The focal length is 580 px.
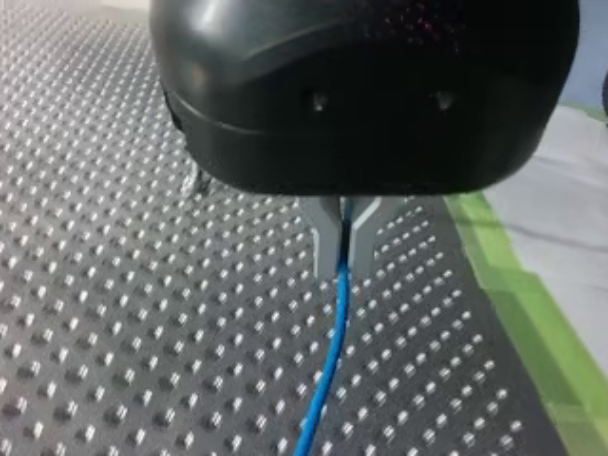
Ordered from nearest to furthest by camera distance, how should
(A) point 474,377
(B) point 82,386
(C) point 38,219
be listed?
(B) point 82,386 < (A) point 474,377 < (C) point 38,219

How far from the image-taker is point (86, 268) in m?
0.311

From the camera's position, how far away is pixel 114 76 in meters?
0.534

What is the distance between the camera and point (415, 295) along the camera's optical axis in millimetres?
357

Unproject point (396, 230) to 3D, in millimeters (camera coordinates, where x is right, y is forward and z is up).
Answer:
(66, 415, -2)

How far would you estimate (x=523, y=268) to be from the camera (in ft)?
1.350

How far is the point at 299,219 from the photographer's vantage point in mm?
400

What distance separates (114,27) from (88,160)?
1.020 feet

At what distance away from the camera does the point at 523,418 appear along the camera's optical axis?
0.290 m

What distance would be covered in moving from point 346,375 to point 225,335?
0.065m

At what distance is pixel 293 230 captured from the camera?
38.6 centimetres

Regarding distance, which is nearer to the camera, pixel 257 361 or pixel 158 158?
pixel 257 361

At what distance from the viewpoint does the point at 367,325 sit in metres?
0.323

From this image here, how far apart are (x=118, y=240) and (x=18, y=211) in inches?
2.43

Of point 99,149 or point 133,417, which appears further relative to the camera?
point 99,149

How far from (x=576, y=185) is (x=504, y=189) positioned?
0.392 ft

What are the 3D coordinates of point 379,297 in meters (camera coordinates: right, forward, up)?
(0.045, 0.346, -0.042)

